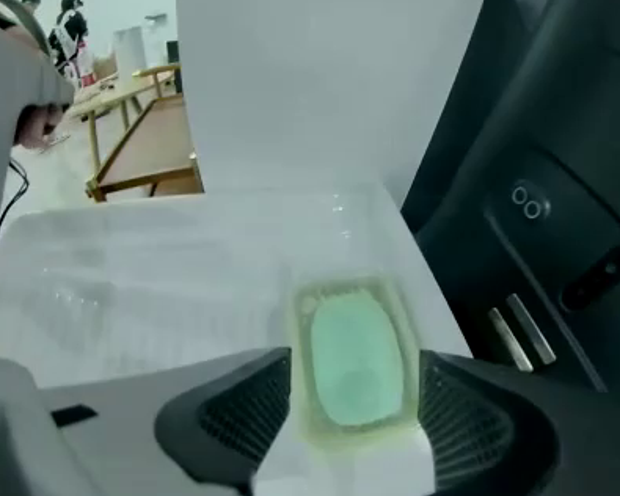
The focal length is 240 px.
The camera is separated from point <399, 118> by 7.9 in.
Of point <424, 200> and point <459, 193>, the camera is farther from point <424, 200>.
From the viewpoint of this photo, point <350, 402> is 5.4 in away.
Of point <374, 149> and point <222, 310>, the lower depth value goes to point <222, 310>.
